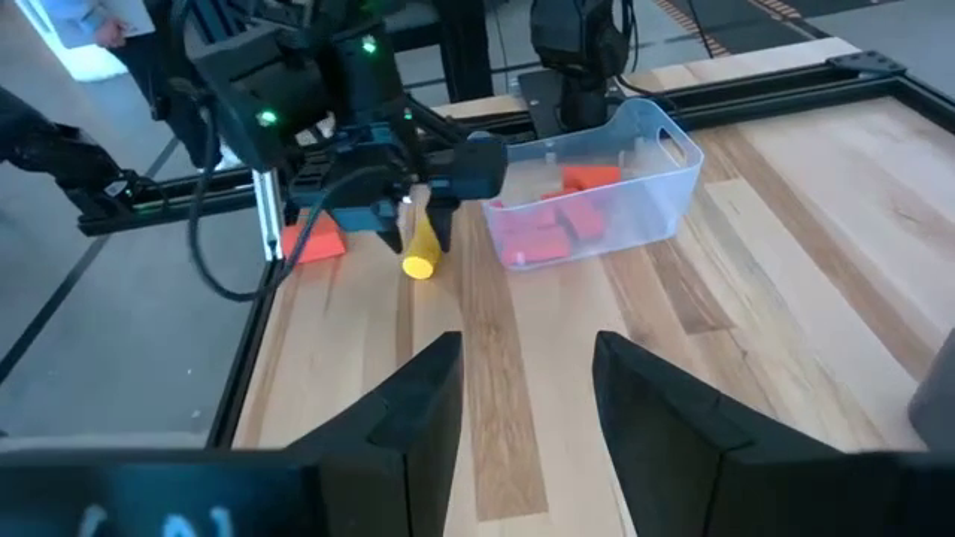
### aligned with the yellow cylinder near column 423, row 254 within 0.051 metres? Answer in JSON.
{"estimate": false}

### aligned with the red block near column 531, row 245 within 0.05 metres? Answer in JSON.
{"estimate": false}

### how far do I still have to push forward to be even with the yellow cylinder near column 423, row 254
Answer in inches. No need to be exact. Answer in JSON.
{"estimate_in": 13}

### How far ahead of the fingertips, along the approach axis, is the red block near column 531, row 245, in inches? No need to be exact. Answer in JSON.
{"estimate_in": 13}

